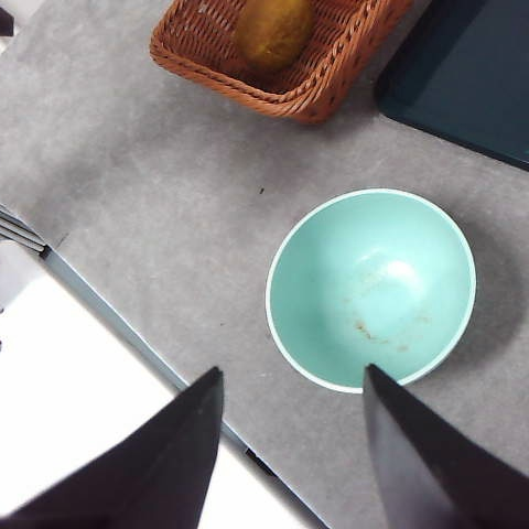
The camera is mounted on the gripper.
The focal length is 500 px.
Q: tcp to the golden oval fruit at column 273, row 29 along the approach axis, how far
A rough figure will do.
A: In the gripper's forward direction, the gap from the tips to the golden oval fruit at column 273, row 29 measures 0.32 m.
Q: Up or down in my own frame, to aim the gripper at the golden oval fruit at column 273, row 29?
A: In the gripper frame, pointing straight at the golden oval fruit at column 273, row 29 requires the gripper to move up.
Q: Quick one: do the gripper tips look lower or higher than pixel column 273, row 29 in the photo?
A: In the photo, the gripper tips appear lower than pixel column 273, row 29.
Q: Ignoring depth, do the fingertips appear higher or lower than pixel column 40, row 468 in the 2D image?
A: In the 2D image, the fingertips appear higher than pixel column 40, row 468.
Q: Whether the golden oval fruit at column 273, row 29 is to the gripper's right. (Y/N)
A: N
